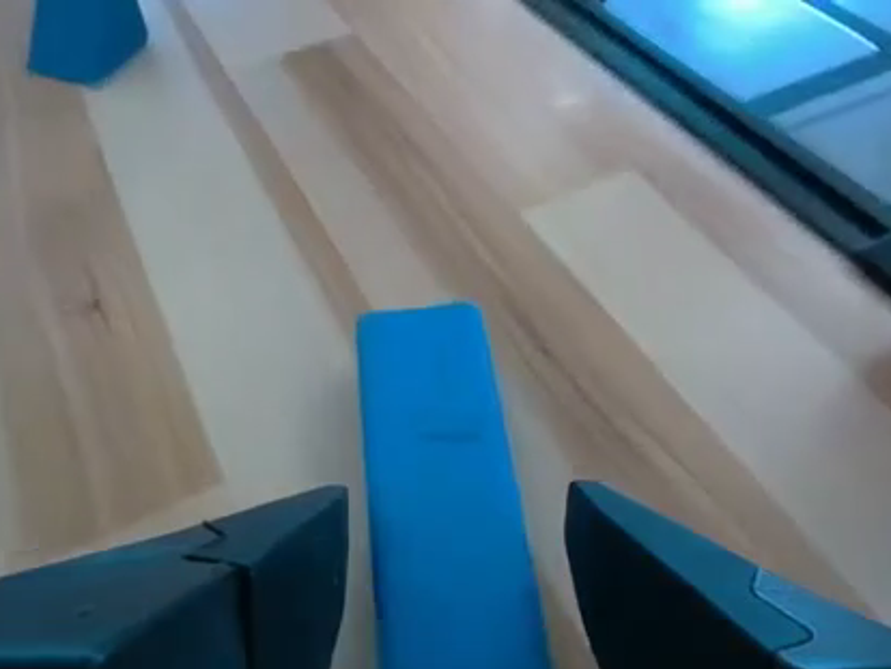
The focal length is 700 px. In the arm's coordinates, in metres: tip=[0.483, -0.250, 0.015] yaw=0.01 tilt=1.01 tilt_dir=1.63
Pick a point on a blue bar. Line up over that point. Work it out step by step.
Blue bar: pixel (444, 510)
Where the gripper would land: (454, 515)
Gap right in the picture ≈ -0.002 m
Gap up in the picture ≈ -0.004 m
Picture right, in the arm's axes = (cos(yaw), sin(yaw)) = (cos(0.01), sin(0.01)) = (1.000, 0.010)
Picture up, in the arm's axes = (-sin(yaw), cos(yaw)) = (-0.010, 1.000)
Move = gap right * picture right + gap up * picture up = -0.002 * (1.000, 0.010) + (-0.004) * (-0.010, 1.000) = (-0.002, -0.004) m
Goal = tip + move = (0.483, -0.250) + (-0.002, -0.004) = (0.481, -0.254) m
Distance to move = sqrt((-0.002)^2 + (-0.004)^2) = 0.004 m
Already lined up (within 0.02 m)? 0.004 < 0.02, so yes
